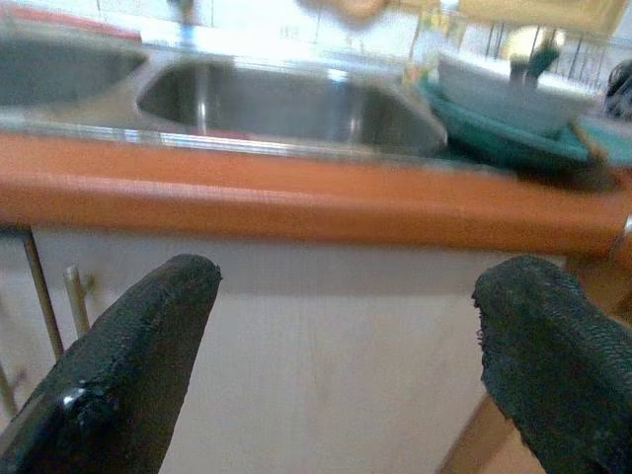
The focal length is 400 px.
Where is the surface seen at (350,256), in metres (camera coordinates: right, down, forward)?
(0.030, 0.019, 0.320)

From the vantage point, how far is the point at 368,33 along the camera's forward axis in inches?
29.04

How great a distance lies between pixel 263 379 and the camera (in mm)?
396

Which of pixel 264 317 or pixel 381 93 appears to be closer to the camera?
pixel 264 317

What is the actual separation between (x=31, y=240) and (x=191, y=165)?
0.12 m

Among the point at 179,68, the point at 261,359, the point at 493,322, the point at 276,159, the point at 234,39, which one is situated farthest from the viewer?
the point at 234,39

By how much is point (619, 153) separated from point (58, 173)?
0.45 metres

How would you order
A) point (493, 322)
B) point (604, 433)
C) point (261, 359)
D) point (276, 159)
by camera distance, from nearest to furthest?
point (604, 433), point (493, 322), point (276, 159), point (261, 359)

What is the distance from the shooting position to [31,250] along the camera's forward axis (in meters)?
0.28

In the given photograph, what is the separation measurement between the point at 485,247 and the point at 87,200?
0.29 meters

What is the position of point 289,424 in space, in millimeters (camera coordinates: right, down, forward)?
(-26, 218, 448)

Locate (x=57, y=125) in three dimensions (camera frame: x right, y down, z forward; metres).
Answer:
(-0.187, -0.078, 0.290)

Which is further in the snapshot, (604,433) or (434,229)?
(434,229)

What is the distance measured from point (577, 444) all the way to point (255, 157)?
0.895ft

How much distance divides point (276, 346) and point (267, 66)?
1.598 ft

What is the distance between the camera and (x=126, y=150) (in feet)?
0.92

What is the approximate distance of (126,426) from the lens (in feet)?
0.20

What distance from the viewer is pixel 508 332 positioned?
0.275 feet

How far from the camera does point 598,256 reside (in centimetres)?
33.9

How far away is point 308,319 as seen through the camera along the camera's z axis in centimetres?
35.5

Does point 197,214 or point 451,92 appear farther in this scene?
point 451,92

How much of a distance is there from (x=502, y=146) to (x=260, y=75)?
1.461 ft

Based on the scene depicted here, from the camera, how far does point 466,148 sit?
1.278 feet
